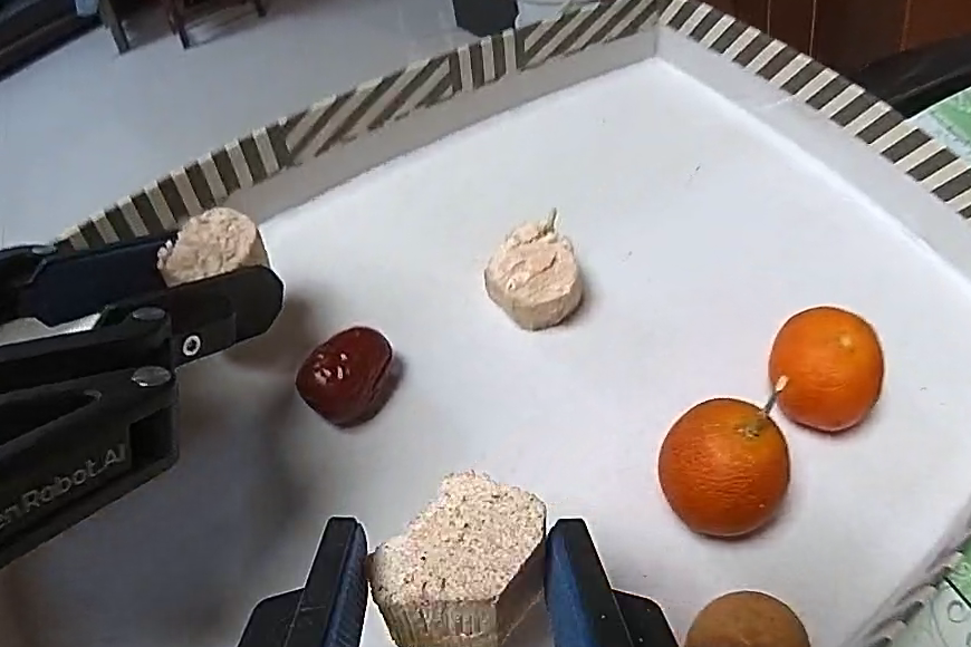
Is the orange seen at (726, 462) found to the left or right of the dark red fruit seen at (340, 376) in this wrist-cam image?
Right.
Is the width of the dark red fruit seen at (340, 376) under 4 cm? Yes or no?
Yes.
Compared to the orange seen at (726, 462), does the beige cut chunk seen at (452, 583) lie to the left or the right in this wrist-camera image?
Left.
To get to the beige cut chunk, which way along the depth axis does the dark red fruit seen at (340, 376) move, closer to the camera or farther from it?
Closer.
Direction in the image for moving the beige cut chunk to the orange seen at (726, 462)? Answer up or down.
Up.
The dark red fruit seen at (340, 376) is the goal: which vertical direction on screen gets the beige cut chunk there?
Up.
